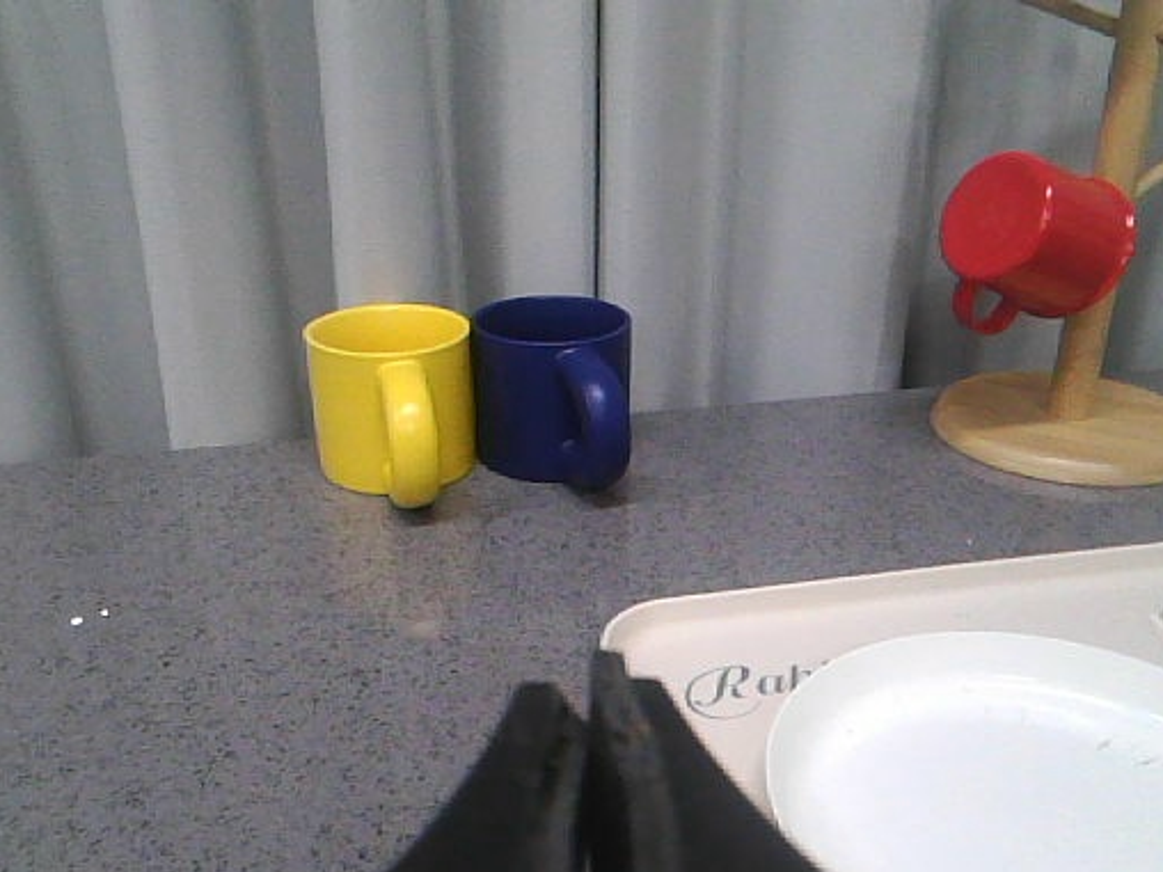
Prompt: From this photo, how wide is the red mug located at (1042, 234)?
Response: The red mug located at (1042, 234) has a width of 9.3 cm.

Prompt: From where this photo was taken, how far away is the red mug located at (1042, 234)?
Response: The photo places the red mug located at (1042, 234) at a depth of 53.4 cm.

Prompt: What's the depth of the handle located at (410, 422) in this frame?
Response: From the viewpoint of this photo, the handle located at (410, 422) is 54.5 cm away.

